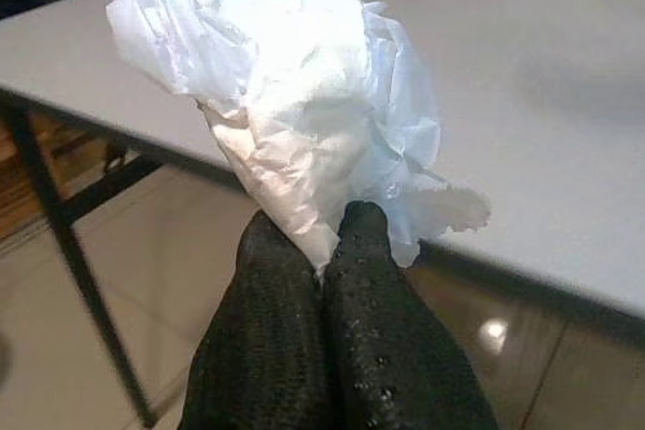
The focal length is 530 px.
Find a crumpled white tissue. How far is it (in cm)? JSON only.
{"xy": [287, 101], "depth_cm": 8.3}
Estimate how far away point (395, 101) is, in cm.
9.4
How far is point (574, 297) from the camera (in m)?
0.167
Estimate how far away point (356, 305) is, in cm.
6.5
